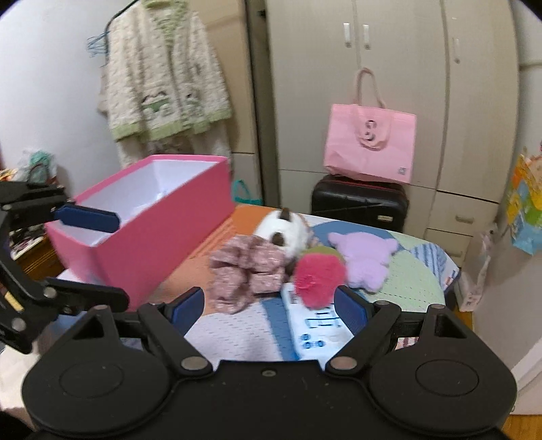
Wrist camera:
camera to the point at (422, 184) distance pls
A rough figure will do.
It's roughly 893 millimetres from the lens.
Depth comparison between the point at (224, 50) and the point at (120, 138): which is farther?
The point at (224, 50) is more distant.
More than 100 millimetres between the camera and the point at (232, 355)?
yes
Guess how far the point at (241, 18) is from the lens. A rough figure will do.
Around 864 millimetres.
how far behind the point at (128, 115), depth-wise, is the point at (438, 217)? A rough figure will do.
Approximately 181 millimetres.
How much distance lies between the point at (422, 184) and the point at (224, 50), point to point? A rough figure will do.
It's about 1107 millimetres.
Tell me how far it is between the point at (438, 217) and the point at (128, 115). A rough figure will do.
I'd say 1328 millimetres.
